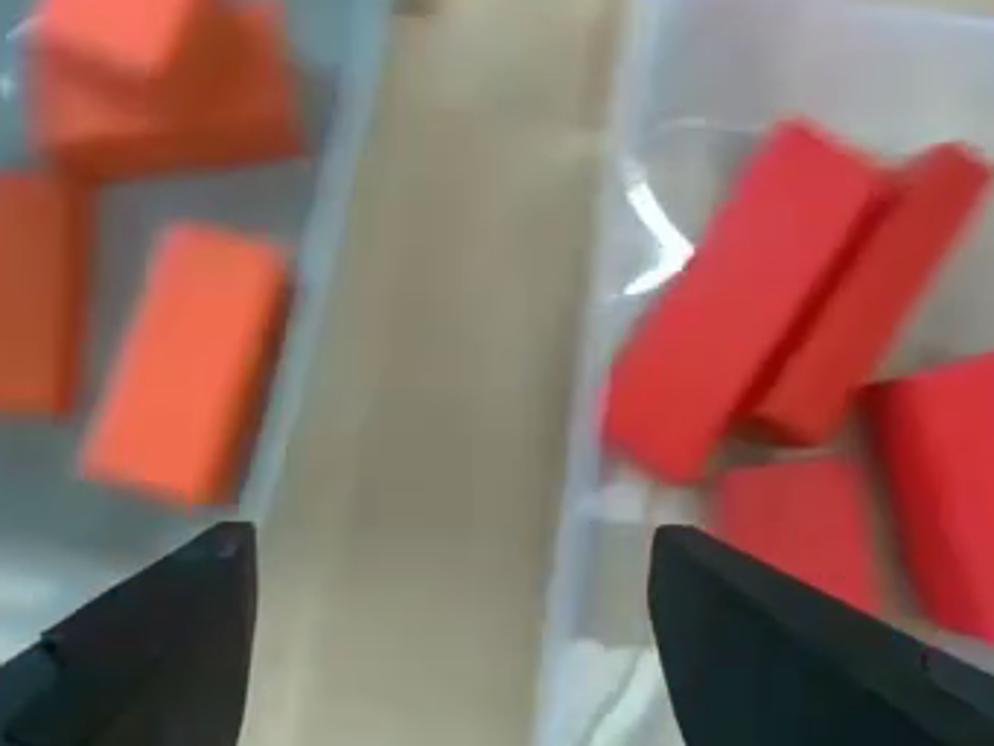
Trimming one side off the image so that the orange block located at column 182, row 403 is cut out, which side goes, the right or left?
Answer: Left.
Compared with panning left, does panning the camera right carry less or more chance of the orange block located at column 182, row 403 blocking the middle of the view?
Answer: Less.
